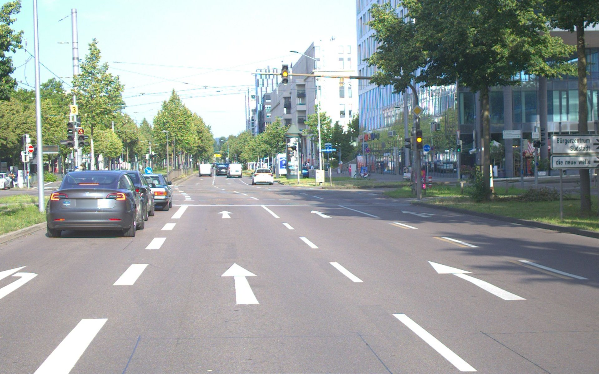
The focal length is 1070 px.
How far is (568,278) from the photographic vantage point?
49.8 feet

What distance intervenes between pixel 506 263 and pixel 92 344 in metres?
9.72

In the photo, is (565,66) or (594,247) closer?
(594,247)

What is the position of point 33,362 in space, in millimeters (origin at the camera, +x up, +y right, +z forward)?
(-1428, -2122, 8592)

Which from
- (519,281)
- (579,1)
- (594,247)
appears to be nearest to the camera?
(519,281)

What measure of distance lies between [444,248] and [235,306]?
9643 mm

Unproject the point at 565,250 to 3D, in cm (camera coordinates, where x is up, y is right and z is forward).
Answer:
(-128, 515, 2049)

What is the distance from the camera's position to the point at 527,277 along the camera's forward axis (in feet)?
50.0

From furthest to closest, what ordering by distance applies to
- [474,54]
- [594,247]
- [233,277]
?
[474,54] → [594,247] → [233,277]

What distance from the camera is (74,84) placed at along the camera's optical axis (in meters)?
50.4

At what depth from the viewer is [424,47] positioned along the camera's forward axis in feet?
125

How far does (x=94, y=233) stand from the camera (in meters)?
22.0

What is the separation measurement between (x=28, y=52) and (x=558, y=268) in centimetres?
1418

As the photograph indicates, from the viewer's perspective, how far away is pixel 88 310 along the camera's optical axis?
1178 cm

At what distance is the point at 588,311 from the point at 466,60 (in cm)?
2593

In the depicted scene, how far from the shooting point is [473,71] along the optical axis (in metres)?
38.1

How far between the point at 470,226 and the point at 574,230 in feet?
16.6

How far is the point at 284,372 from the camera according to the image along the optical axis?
26.4 ft

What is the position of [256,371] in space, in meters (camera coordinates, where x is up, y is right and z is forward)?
(-1.43, -0.31, 8.16)

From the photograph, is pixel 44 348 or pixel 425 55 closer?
pixel 44 348

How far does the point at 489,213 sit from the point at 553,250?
12.5m

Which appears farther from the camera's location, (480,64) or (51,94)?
(480,64)

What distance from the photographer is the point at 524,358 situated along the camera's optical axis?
858 cm
